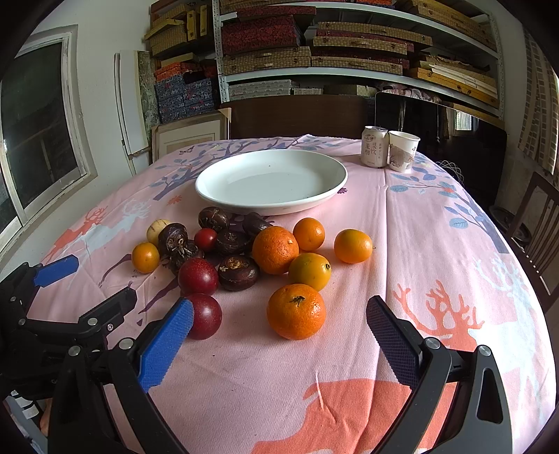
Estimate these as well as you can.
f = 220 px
- Find the distance between the surface at 133,132 and the camera. Report lengths in m. Reply in plain English.
- The surface at 133,132 lies at roughly 1.137 m from the camera.
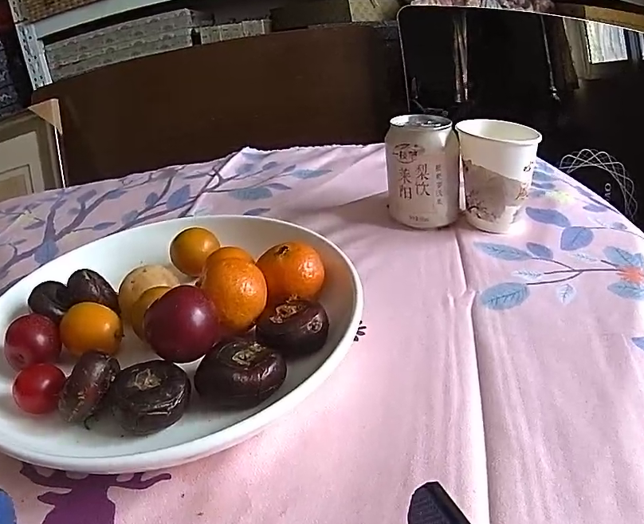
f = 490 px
- Find the distance between the surface at 224,372 and the camera. Report lengths in m. Reply in plain English.
- The surface at 224,372 lies at roughly 0.232 m from the camera.
